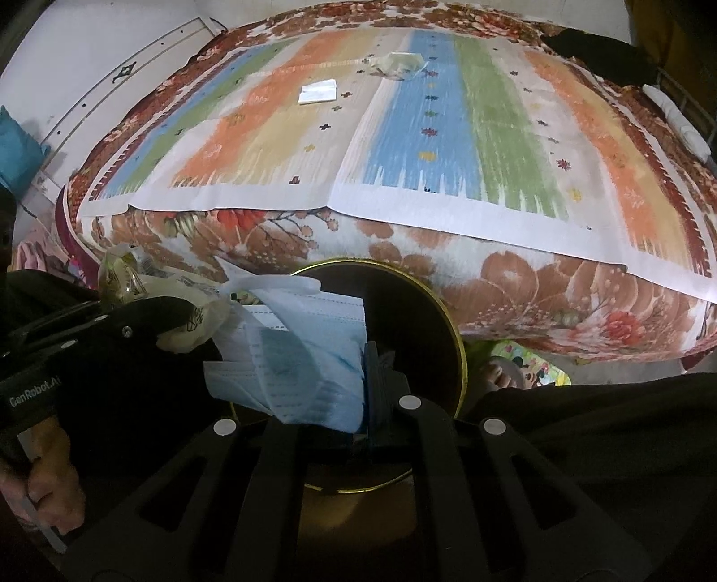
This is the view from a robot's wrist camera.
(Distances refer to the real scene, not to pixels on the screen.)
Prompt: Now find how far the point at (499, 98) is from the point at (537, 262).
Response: 323 mm.

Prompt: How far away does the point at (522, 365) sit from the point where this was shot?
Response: 446 mm.

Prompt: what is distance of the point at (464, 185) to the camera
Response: 252 mm.

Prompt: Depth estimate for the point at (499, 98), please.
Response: 345 mm.

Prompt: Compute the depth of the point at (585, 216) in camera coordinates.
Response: 224 mm.

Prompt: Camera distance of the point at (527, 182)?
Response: 250 mm.

